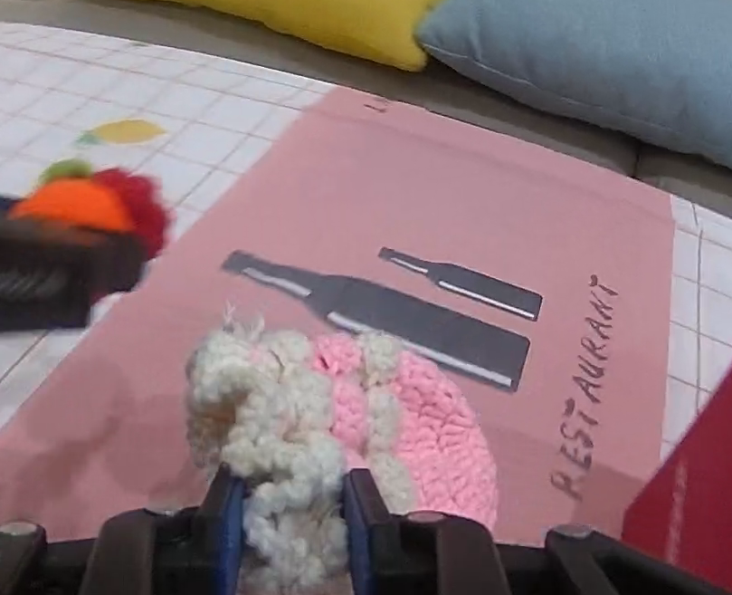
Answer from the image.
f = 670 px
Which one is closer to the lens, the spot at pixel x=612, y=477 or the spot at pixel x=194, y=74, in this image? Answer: spot at pixel x=612, y=477
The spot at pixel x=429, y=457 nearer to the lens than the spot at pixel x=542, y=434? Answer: Yes.
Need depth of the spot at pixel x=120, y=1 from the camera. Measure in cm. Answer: 69.3
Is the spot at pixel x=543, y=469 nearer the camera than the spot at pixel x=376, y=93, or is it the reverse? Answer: spot at pixel x=543, y=469
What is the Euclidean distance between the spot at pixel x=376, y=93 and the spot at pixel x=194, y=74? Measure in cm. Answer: 15.9
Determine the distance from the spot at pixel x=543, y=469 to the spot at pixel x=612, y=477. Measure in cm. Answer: 3.6
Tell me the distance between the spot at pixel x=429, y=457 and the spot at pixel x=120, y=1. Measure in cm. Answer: 72.7
